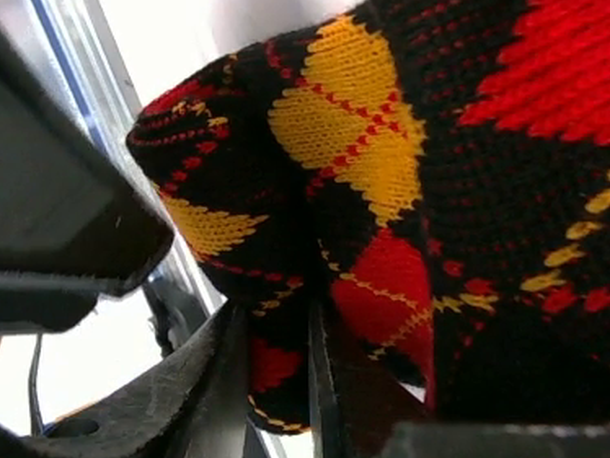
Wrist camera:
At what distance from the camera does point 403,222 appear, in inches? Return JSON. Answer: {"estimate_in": 3.9}
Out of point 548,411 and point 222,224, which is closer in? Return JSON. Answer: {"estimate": "point 548,411"}
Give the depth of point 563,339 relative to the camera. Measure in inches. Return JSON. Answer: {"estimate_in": 2.7}
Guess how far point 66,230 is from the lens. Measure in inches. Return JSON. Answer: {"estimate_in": 3.6}
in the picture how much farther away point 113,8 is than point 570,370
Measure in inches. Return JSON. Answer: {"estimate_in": 5.6}
